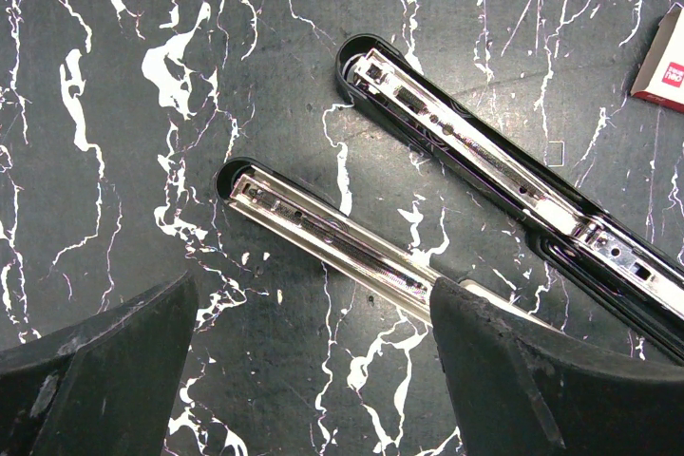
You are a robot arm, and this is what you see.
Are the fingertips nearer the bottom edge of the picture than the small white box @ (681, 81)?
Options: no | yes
yes
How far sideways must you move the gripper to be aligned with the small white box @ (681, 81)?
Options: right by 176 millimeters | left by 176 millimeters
right by 176 millimeters
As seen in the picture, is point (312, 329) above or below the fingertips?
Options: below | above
below
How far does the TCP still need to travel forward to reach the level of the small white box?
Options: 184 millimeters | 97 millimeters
97 millimeters
